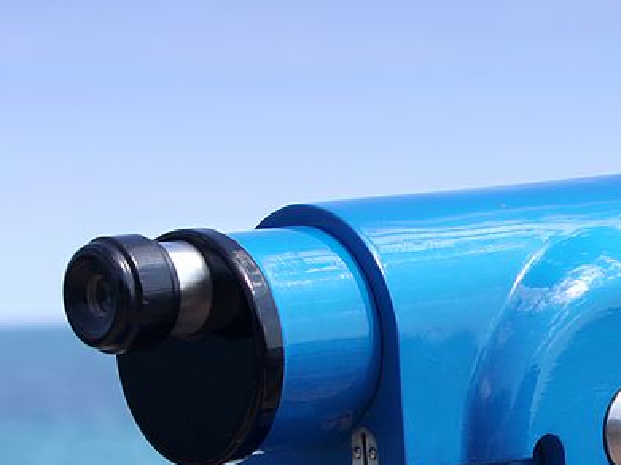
the telescope barrel located at 468,249 distance from the black eyepiece located at 121,293 ... 0.6 feet
the surface at 284,357 distance from the surface at 419,263 ... 0.3 feet
the surface at 465,362 distance from the surface at 374,456 ... 0.2 feet
the surface at 284,357 depth estimate ... 5.5 feet
viewer distance to the surface at 465,362 ... 5.6 feet
estimated depth of the black eyepiece ... 5.4 feet
the surface at 374,456 distance from lens ... 5.6 feet
depth reading for the surface at 419,263 ... 5.6 feet
